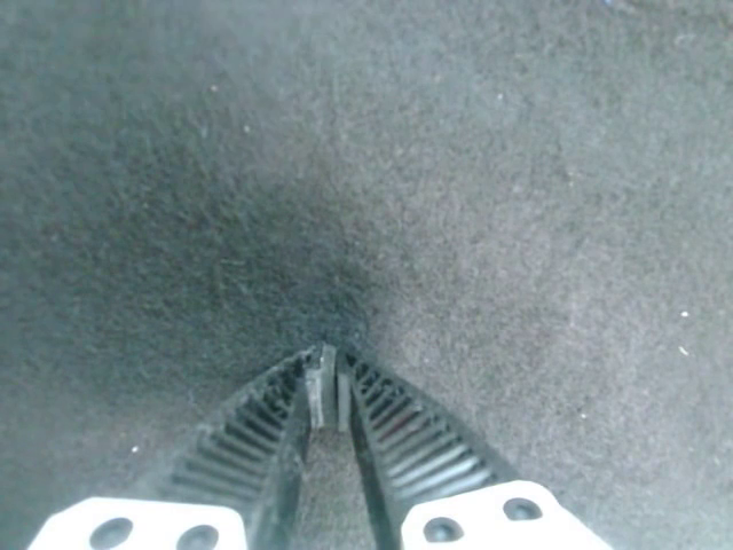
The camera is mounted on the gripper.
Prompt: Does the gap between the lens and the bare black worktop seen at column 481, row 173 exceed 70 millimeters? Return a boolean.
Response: True

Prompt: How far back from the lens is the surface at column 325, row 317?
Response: The scene depth at the surface at column 325, row 317 is 134 millimeters.

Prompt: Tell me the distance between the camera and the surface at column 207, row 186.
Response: The distance between the lens and the surface at column 207, row 186 is 126 millimeters.

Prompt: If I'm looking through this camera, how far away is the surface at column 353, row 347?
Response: The camera is separated from the surface at column 353, row 347 by 136 millimeters.

